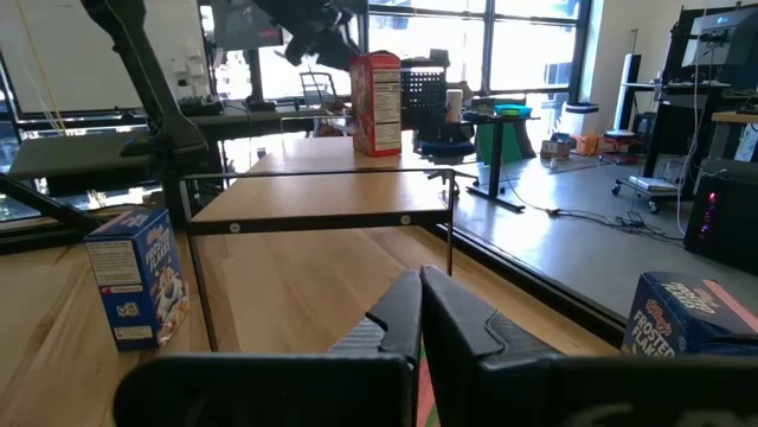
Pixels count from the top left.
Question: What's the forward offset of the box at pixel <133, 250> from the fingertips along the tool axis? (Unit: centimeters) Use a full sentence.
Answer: To be level with the box at pixel <133, 250>, the gripper must still advance 20.5 cm.

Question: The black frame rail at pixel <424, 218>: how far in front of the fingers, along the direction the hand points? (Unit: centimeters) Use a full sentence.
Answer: In the pointing direction, the distance still to close between the jaws and the black frame rail at pixel <424, 218> is 17.9 cm.

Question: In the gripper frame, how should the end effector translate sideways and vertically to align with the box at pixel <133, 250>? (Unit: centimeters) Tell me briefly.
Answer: You'd move 23.2 cm left and 9.1 cm down.

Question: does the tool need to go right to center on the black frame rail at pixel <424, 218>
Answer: Yes.

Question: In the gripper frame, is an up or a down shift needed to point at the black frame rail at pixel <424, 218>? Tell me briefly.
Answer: Move the gripper down.

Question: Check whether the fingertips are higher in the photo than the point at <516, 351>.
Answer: Yes.

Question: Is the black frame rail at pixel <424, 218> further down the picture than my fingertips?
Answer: No.

